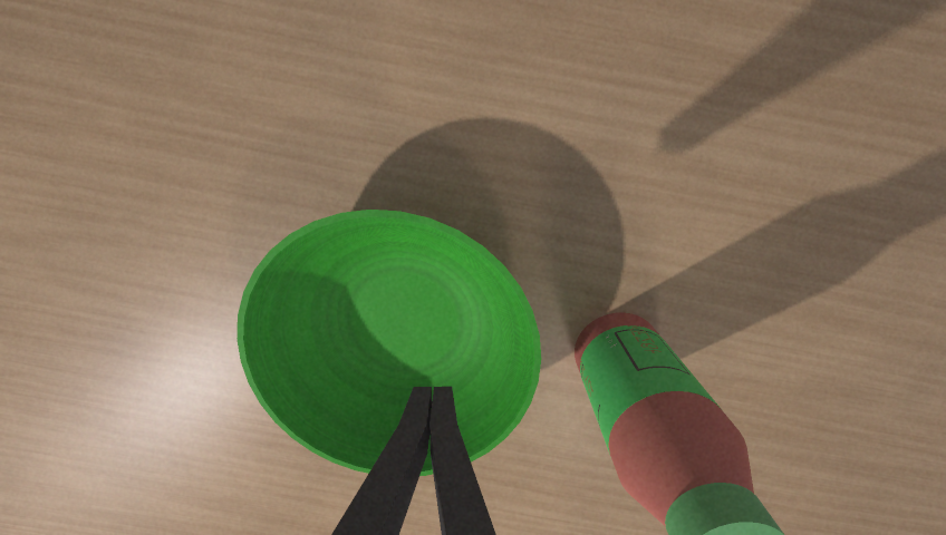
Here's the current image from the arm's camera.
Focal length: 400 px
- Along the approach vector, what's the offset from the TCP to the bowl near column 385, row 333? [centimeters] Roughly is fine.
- 9 centimeters
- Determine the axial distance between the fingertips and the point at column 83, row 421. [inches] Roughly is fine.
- 4 inches
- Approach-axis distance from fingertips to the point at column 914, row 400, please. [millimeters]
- 79 millimeters
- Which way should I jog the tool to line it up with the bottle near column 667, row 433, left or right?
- right
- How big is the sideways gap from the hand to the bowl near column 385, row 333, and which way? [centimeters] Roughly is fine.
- 3 centimeters to the left
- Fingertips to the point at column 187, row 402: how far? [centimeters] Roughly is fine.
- 21 centimeters
